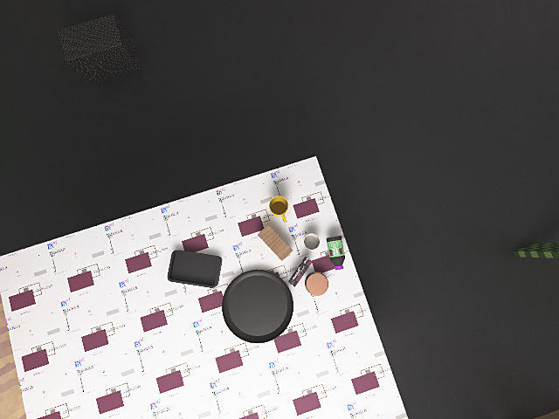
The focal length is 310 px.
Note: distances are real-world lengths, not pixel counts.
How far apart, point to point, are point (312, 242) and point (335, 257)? 4.2 inches
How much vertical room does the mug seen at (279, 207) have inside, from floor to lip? 3.2 inches
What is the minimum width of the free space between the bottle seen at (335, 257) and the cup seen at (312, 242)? 1.1 inches
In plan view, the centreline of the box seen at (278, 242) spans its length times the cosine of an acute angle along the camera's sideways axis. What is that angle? 46 deg
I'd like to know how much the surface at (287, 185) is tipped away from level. 0 deg
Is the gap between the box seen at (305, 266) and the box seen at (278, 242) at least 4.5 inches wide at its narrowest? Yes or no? no
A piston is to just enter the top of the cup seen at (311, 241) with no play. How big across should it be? 2.2 inches
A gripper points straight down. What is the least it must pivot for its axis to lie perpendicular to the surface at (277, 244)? 0 deg
